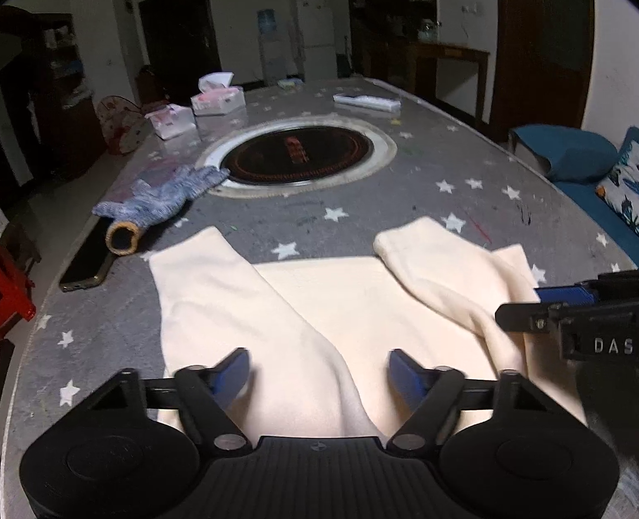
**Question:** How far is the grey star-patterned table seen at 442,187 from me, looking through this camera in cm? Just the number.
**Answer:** 33.7

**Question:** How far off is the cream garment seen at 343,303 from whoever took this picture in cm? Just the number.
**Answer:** 21.5

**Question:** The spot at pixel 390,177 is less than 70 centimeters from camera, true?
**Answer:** yes

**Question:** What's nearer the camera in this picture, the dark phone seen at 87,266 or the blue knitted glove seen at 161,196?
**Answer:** dark phone

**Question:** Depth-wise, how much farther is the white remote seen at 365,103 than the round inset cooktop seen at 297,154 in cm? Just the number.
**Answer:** 16.0

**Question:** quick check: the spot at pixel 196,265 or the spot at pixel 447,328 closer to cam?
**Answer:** spot at pixel 447,328

